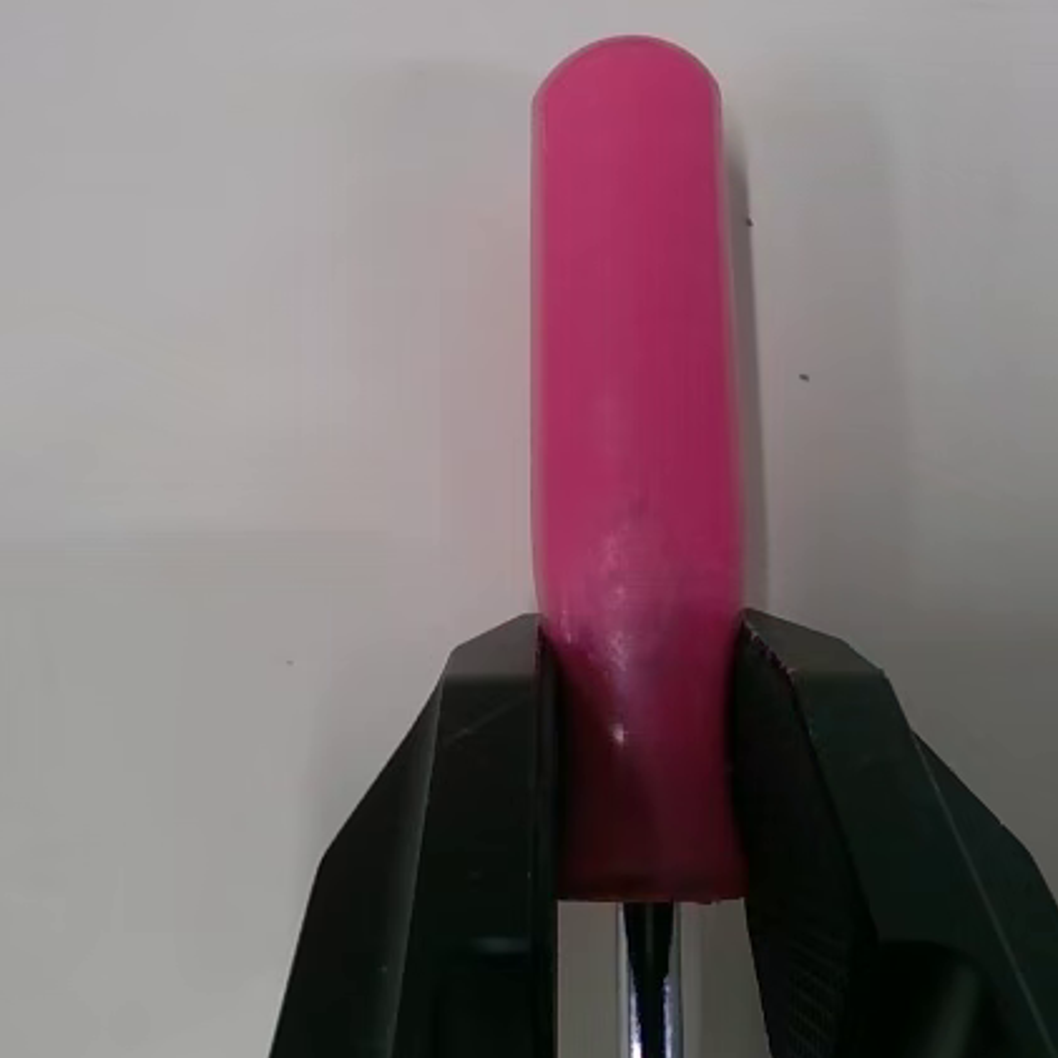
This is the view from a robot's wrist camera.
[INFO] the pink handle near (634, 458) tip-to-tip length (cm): 8
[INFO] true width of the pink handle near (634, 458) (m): 0.02
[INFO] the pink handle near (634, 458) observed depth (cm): 9
